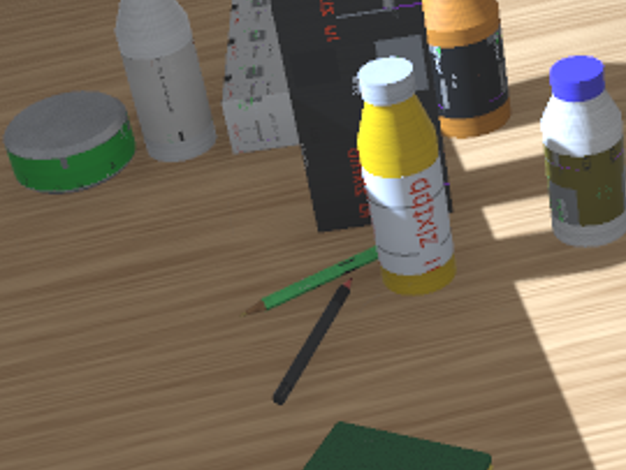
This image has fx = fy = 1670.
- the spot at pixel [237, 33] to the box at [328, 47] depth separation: 227 mm
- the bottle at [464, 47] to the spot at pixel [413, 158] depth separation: 148 mm
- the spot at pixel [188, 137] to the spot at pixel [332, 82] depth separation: 154 mm
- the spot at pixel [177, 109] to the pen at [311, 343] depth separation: 186 mm
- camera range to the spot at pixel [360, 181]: 1020 mm
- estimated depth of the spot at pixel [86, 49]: 1309 mm
